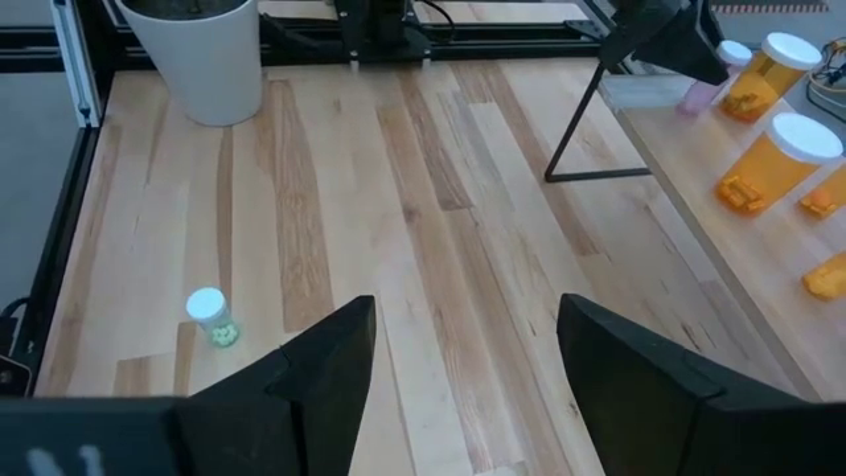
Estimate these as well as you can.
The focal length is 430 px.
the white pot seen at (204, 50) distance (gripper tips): 44.5 cm
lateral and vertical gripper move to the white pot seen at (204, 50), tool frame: left by 23.5 cm; up by 8.4 cm
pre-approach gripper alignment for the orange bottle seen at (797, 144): right by 23.2 cm; up by 1.7 cm
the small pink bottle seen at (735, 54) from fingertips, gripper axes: right by 24.4 cm; up by 7.6 cm; forward by 28.9 cm
